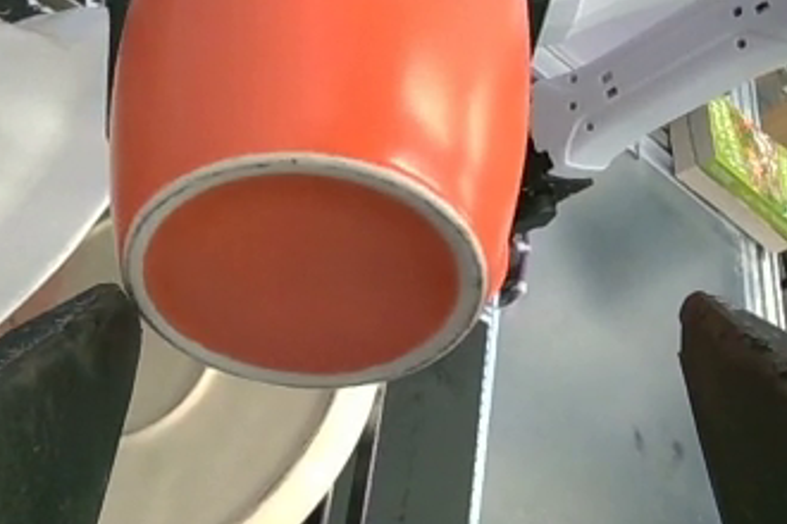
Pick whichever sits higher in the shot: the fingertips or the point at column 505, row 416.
The fingertips.
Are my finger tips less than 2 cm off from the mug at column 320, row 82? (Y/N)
N.
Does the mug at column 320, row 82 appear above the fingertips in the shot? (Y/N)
Y.
